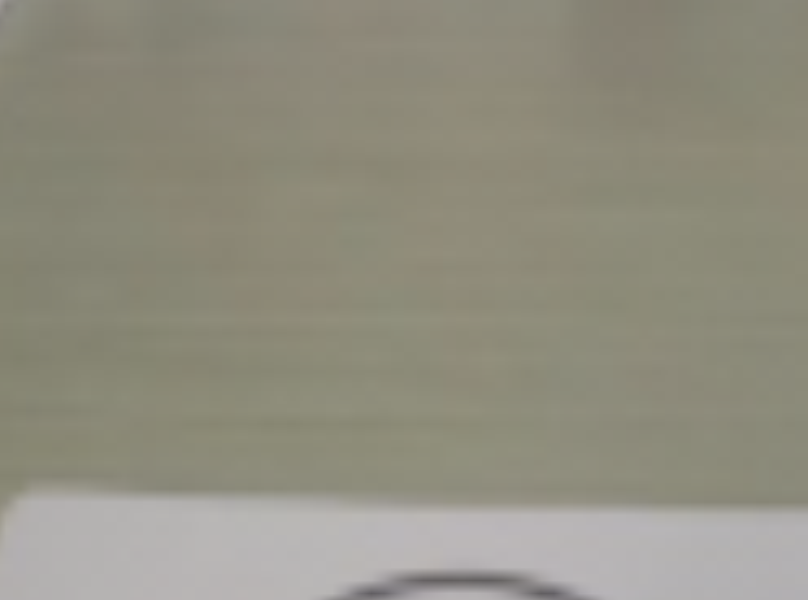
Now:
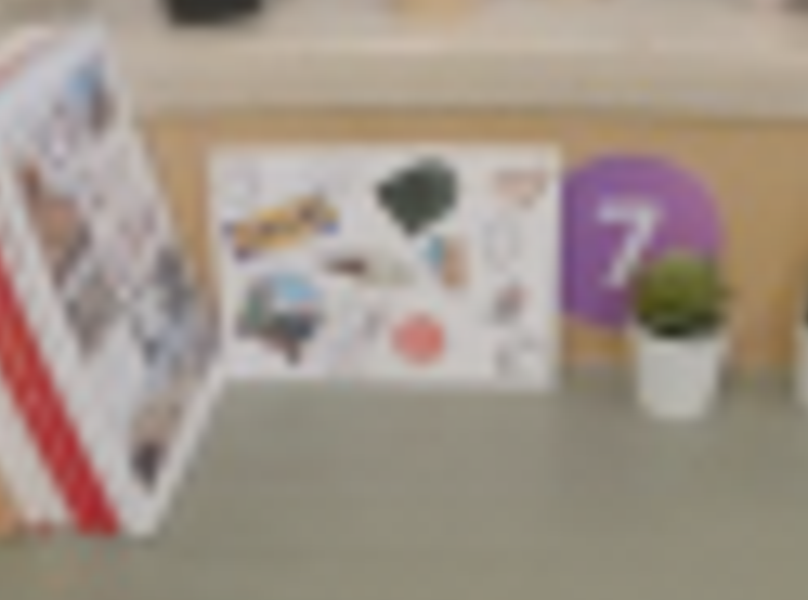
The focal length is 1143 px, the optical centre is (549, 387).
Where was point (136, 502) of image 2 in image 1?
out of view
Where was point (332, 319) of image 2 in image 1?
out of view
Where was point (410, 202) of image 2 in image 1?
out of view
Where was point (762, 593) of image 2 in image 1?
out of view
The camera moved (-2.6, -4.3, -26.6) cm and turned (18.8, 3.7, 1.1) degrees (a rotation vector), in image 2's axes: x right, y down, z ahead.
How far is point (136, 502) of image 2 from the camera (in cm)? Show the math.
In image 1: out of view, so can't triangulate
Depth ≈ 57.7 cm
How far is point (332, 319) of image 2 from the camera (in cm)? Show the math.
In image 1: out of view, so can't triangulate
Depth ≈ 70.2 cm
